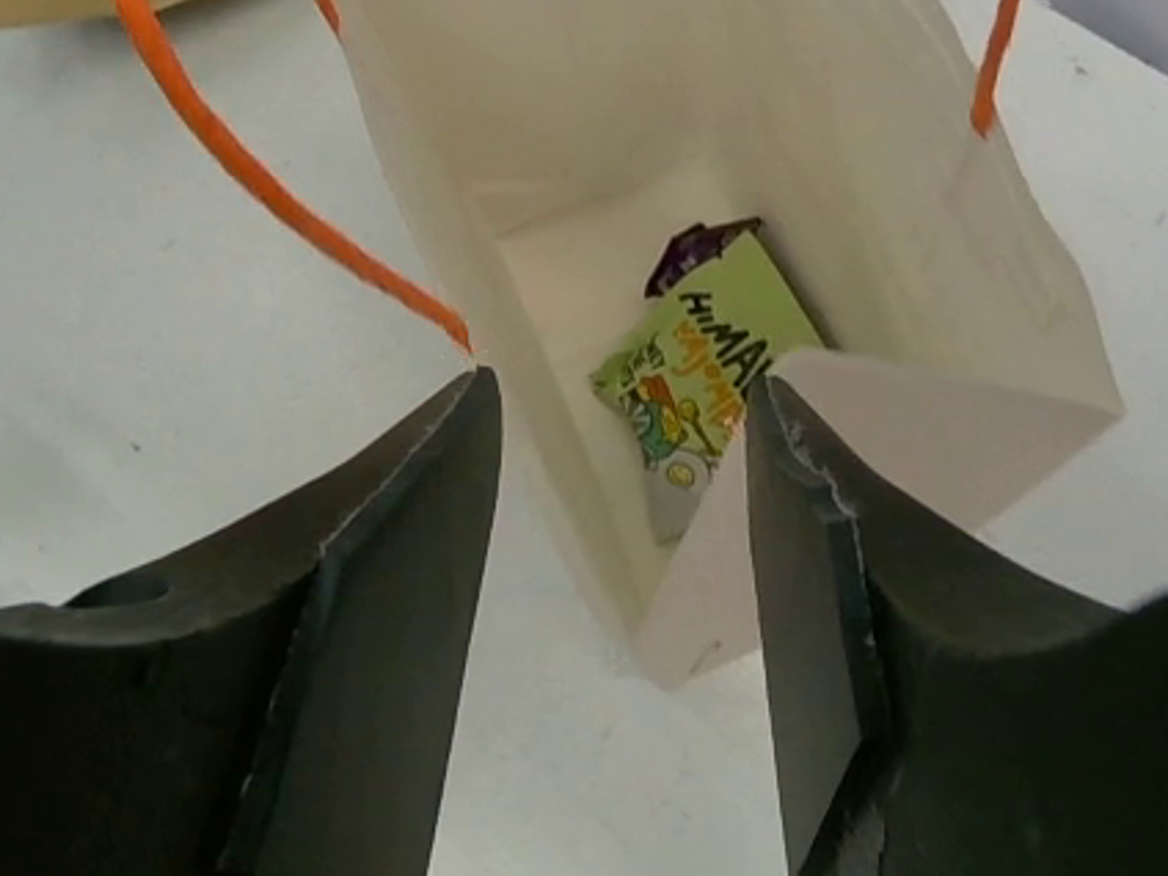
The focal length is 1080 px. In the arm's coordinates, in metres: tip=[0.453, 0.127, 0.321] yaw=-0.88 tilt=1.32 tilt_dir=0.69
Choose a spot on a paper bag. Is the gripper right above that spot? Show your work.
Paper bag: at (610, 20)
Going straight down, the gripper lands at: (666, 646)
Gap right in the picture ≈ -0.016 m
Gap up in the picture ≈ 0.179 m
Picture right, in the arm's axes = (cos(yaw), sin(yaw)) = (cos(-0.88), sin(-0.88)) = (0.637, -0.771)
Picture up, in the arm's axes = (-sin(yaw), cos(yaw)) = (0.771, 0.637)
Move = gap right · picture right + gap up · picture up = -0.016 · (0.637, -0.771) + 0.179 · (0.771, 0.637) = (0.128, 0.126) m
Target = tip + move = (0.453, 0.127) + (0.128, 0.126) = (0.581, 0.253) m
Length of the move = √(0.128² + 0.126²) = 0.180 m
Lined up (within 0.02 m)? 0.180 ≥ 0.02, so no
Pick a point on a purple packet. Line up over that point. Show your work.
Purple packet: at (695, 252)
Going straight down, the gripper lands at: (666, 646)
Gap right in the picture ≈ 0.012 m
Gap up in the picture ≈ 0.147 m
Picture right, in the arm's axes = (cos(yaw), sin(yaw)) = (cos(-0.88), sin(-0.88)) = (0.637, -0.771)
Picture up, in the arm's axes = (-sin(yaw), cos(yaw)) = (0.771, 0.637)
Move = gap right · picture right + gap up · picture up = 0.012 · (0.637, -0.771) + 0.147 · (0.771, 0.637) = (0.121, 0.084) m
Target = tip + move = (0.453, 0.127) + (0.121, 0.084) = (0.574, 0.211) m
Length of the move = √(0.121² + 0.084²) = 0.147 m
Lined up before moving (within 0.02 m)? 0.147 ≥ 0.02, so no
